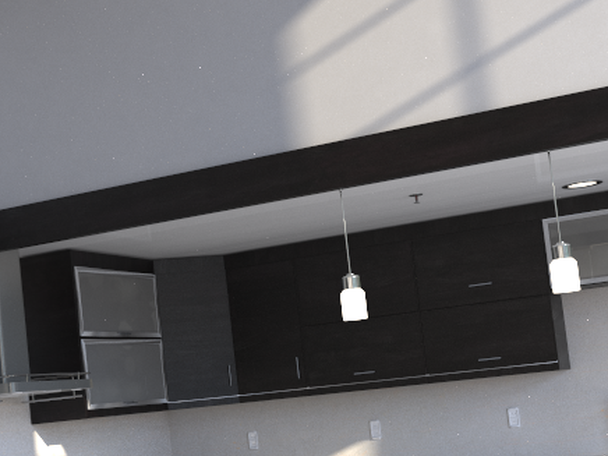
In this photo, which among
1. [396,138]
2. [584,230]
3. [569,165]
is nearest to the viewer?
[396,138]

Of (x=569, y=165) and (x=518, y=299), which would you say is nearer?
(x=569, y=165)

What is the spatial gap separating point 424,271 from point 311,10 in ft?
7.30

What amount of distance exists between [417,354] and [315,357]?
61 centimetres

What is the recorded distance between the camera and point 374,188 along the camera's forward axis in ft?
19.1

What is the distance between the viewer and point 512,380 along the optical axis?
7.18m

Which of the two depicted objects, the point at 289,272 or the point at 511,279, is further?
the point at 289,272

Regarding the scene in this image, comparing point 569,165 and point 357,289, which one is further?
point 569,165

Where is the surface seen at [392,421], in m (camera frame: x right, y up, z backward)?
(0.53, -1.16, -7.41)

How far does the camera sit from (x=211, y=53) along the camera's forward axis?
5.45 meters

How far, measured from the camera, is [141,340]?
23.2ft

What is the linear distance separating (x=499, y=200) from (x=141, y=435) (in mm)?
2659

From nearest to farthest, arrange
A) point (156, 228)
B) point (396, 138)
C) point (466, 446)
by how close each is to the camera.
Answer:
point (396, 138)
point (156, 228)
point (466, 446)

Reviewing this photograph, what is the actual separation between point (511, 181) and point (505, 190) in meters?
0.25

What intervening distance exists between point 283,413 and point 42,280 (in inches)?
75.2

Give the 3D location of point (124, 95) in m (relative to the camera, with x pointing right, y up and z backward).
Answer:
(-0.81, 0.60, -5.60)

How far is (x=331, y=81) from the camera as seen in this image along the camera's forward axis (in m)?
5.23

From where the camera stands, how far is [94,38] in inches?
224

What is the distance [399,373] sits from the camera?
23.2 feet

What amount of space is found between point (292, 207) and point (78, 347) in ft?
4.59

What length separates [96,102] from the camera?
5.65 metres

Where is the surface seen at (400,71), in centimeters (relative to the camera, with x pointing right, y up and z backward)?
(38, 63, -512)

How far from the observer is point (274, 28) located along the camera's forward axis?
5.35 m
